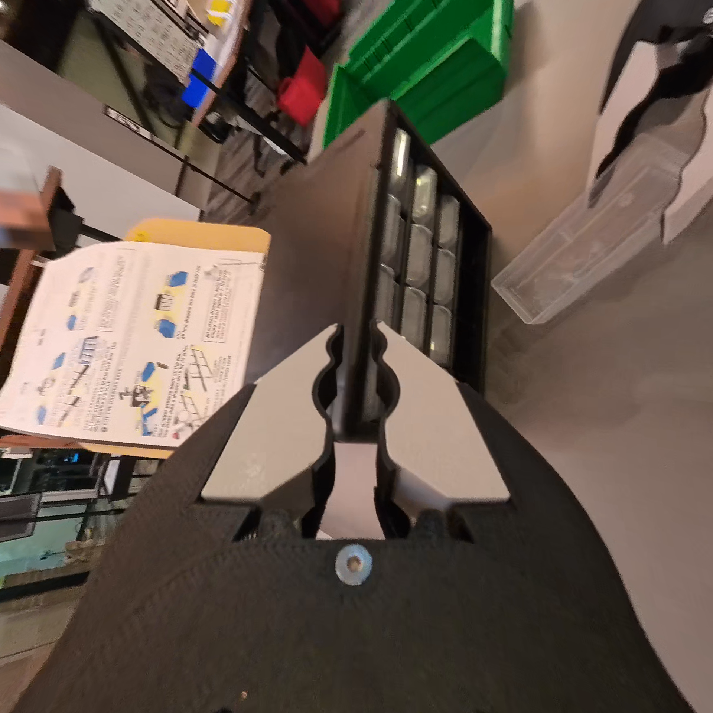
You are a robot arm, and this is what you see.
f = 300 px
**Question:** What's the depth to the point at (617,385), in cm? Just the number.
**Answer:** 26.2

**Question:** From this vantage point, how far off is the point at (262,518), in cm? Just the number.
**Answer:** 5.9

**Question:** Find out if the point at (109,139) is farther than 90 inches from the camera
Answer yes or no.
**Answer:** Yes.

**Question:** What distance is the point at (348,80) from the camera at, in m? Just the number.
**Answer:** 0.581

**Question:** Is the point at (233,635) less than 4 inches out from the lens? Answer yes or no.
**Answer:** Yes.

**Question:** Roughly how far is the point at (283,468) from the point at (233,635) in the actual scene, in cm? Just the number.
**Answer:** 3.0

